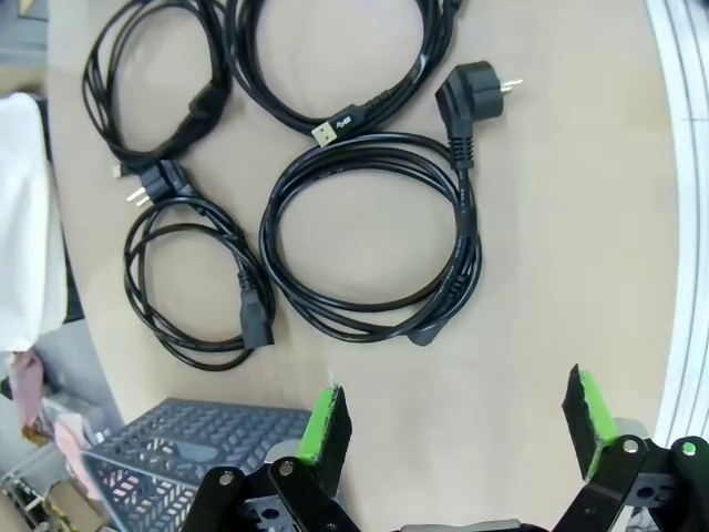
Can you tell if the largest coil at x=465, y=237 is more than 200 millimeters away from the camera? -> Yes.
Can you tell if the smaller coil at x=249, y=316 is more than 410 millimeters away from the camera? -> No.
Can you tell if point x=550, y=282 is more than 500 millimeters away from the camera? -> No.
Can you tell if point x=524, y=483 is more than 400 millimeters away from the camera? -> No.
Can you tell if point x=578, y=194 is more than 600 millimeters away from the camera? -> No.
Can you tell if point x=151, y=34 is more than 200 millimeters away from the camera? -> Yes.
